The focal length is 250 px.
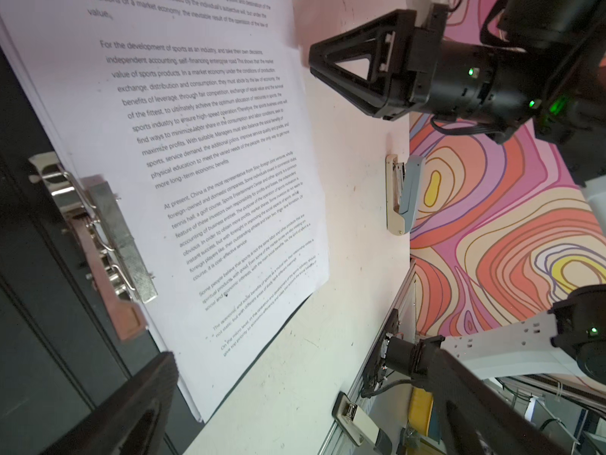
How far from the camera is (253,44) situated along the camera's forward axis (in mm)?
208

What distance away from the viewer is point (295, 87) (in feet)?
0.840

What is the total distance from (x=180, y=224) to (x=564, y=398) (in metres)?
0.993

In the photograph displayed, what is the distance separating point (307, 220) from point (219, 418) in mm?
192

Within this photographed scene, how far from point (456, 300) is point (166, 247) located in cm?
82.6

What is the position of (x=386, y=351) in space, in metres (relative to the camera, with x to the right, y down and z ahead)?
(0.177, 0.245, 0.544)

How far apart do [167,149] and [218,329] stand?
0.133 metres

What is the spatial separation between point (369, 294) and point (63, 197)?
1.499ft

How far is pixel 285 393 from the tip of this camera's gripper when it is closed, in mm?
240

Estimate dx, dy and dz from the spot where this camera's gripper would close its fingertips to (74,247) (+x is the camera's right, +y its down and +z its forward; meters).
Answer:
(-0.115, -0.040, 0.033)

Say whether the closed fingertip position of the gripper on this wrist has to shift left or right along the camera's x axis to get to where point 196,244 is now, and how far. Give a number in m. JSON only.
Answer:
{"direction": "left", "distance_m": 0.075}

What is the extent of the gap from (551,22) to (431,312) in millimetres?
777

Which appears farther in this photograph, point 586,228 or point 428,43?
point 586,228

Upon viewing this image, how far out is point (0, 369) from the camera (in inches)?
4.40

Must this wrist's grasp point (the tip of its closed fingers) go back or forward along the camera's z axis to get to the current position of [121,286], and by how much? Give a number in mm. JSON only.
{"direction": "forward", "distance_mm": 49}

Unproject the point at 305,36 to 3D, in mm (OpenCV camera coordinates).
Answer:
(2, -186, 262)

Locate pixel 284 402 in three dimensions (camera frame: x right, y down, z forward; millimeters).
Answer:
(-22, 189, 296)

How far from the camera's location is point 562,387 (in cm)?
66.7

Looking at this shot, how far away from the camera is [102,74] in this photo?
0.130 m

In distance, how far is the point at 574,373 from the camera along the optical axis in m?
0.319

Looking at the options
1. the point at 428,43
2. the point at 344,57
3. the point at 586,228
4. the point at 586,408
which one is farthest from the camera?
the point at 586,408

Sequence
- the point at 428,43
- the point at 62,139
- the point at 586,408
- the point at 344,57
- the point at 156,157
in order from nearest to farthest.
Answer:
the point at 62,139 < the point at 156,157 < the point at 428,43 < the point at 344,57 < the point at 586,408

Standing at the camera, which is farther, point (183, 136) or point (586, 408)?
point (586, 408)

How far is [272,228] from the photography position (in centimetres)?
24.9

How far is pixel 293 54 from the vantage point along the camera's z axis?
249 mm

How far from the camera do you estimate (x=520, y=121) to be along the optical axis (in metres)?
0.245

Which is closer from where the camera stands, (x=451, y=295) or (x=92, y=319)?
(x=92, y=319)
